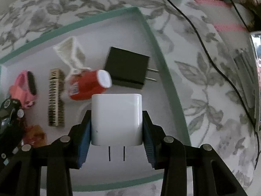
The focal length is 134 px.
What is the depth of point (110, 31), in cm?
20.6
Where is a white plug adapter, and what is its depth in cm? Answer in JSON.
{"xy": [116, 119], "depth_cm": 9.9}
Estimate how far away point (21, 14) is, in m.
0.273
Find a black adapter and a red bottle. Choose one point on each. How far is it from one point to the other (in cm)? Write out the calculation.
Black adapter: at (127, 68), depth ≈ 15.7 cm
Red bottle: at (89, 85), depth ≈ 13.8 cm
Offset across the image ≈ 4.6 cm
Depth offset = 15.7 − 13.8 = 1.9 cm
Straight-line distance = √(offset across the image² + depth offset²) = √(4.6² + 1.9²) = 5.0 cm
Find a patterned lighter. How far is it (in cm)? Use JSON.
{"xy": [55, 97], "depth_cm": 16.4}
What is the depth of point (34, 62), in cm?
21.1
